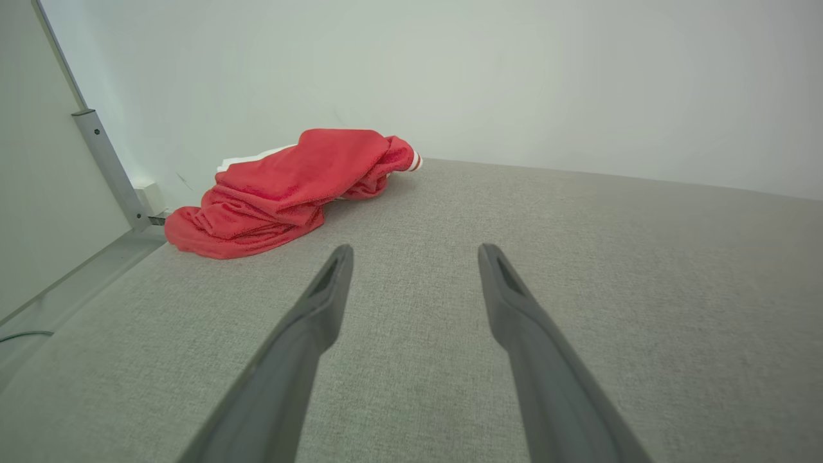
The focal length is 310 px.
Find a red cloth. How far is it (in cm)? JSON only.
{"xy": [258, 211], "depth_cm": 28.1}
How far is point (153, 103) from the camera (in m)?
0.710
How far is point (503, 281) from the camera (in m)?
0.092
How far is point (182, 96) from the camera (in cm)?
69.1
